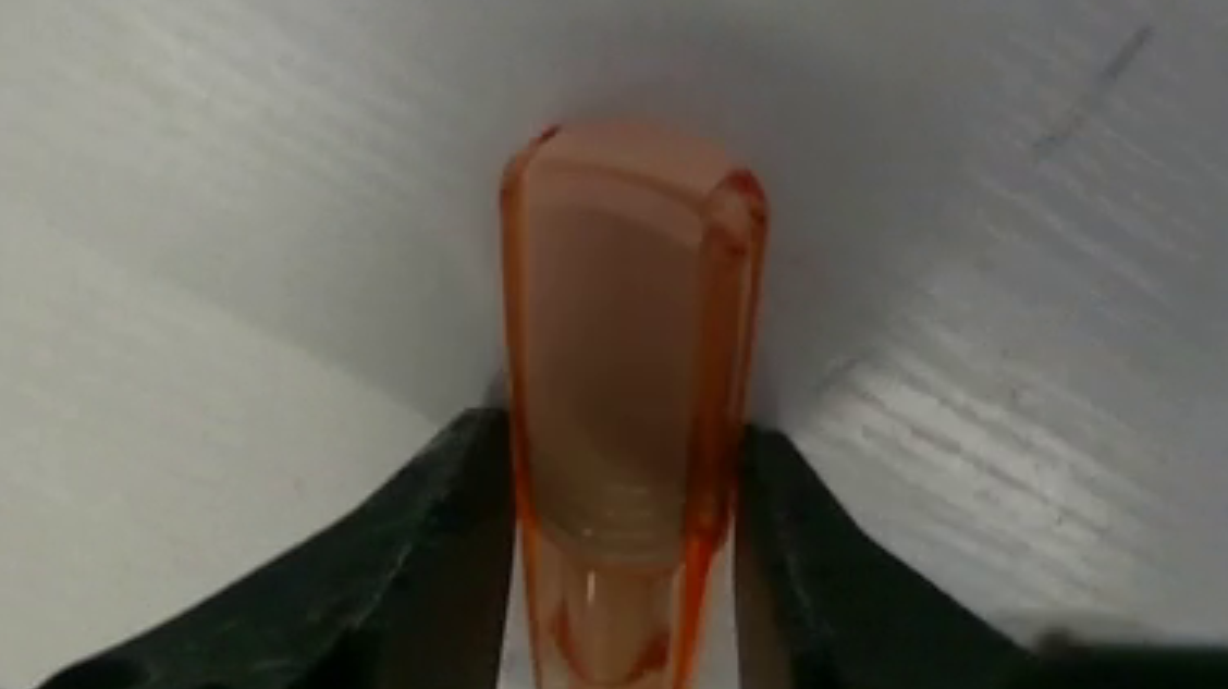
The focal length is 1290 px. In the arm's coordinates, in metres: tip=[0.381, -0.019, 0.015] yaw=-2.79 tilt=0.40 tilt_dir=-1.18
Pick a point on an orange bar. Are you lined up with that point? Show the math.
Orange bar: at (631, 220)
Going straight down, the gripper lands at: (620, 449)
Gap right in the image ≈ 0.003 m
Gap up in the image ≈ 0.033 m
Image right, in the arm's axes = (cos(yaw), sin(yaw)) = (cos(-2.79), sin(-2.79)) = (-0.939, -0.344)
Image up, in the arm's axes = (-sin(yaw), cos(yaw)) = (0.344, -0.939)
Move = gap right * image right + gap up * image up = 0.003 * (-0.939, -0.344) + 0.033 * (0.344, -0.939) = (0.009, -0.032) m
New position = tip + move = (0.381, -0.019) + (0.009, -0.032) = (0.390, -0.051) m
Distance to move = sqrt(0.009^2 + (-0.032)^2) = 0.033 m
Lined up (within 0.02 m)? 0.033 >= 0.02, so no
